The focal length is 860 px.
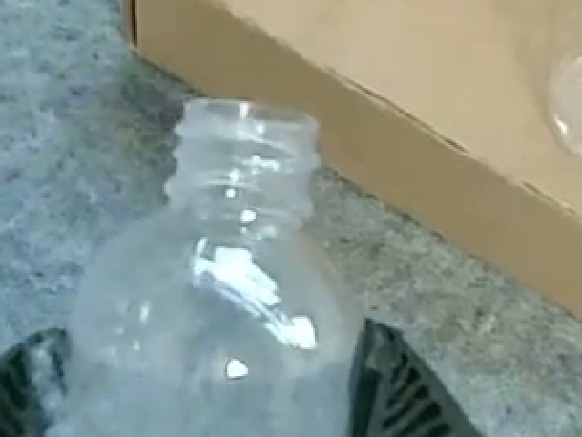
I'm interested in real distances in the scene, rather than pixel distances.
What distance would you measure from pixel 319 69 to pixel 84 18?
2.87 inches

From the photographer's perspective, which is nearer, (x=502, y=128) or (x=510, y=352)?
(x=510, y=352)

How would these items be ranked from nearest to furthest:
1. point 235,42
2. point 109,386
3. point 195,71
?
point 109,386 < point 235,42 < point 195,71

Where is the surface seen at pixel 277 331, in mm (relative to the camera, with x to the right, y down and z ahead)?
(-2, 16, 121)

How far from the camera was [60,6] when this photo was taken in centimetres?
20.8

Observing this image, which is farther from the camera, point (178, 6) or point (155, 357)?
point (178, 6)

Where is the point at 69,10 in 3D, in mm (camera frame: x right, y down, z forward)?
(-55, -51, 208)

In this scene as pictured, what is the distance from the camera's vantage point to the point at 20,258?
0.183m

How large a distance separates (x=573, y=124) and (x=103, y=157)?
4.44 inches

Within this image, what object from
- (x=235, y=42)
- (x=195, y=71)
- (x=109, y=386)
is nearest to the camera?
(x=109, y=386)

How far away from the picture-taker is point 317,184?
7.82 inches

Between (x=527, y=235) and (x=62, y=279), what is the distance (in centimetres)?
9.7

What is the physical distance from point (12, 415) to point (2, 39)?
0.126 m

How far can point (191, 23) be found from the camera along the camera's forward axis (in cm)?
17.9

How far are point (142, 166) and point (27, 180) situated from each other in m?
0.026

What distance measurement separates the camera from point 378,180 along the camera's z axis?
19.0cm

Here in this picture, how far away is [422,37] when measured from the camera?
217 millimetres

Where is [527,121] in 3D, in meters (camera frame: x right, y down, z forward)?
(0.057, -0.024, 0.212)

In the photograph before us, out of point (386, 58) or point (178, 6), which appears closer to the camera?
point (178, 6)

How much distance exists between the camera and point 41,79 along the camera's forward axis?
0.200 meters

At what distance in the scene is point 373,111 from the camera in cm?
16.8

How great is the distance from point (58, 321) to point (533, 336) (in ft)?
0.336

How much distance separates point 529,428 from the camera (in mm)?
184
